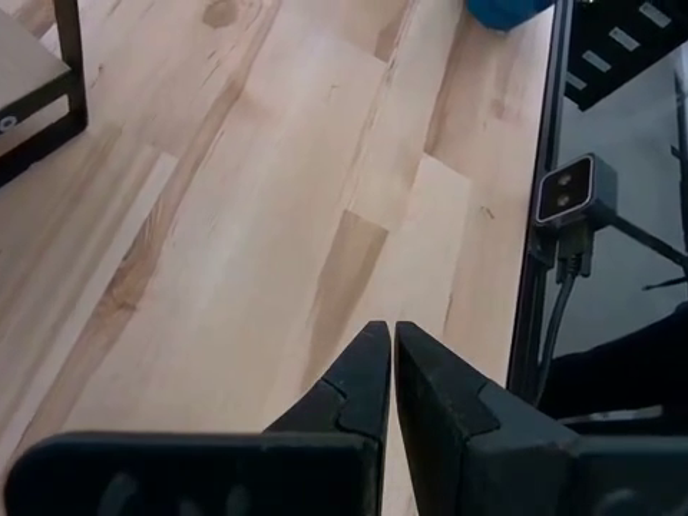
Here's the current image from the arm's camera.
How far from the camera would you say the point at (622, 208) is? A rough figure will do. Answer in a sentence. I'd say 1860mm.
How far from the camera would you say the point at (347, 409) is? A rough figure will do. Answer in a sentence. I'd say 64mm.
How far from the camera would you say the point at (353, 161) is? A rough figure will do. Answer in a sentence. I'd say 295mm.
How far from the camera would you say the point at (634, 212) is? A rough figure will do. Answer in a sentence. I'd say 1879mm.
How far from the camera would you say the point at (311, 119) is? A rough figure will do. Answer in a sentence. I'd say 292mm.
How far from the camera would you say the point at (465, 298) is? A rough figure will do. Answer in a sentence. I'd say 293mm.
